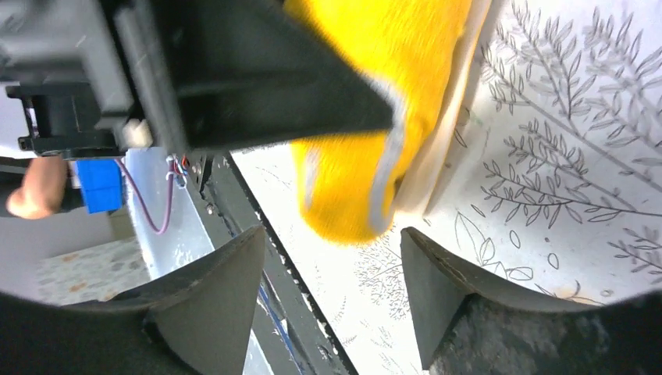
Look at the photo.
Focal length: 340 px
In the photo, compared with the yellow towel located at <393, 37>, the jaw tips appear lower.
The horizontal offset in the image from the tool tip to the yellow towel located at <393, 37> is 22 mm right.
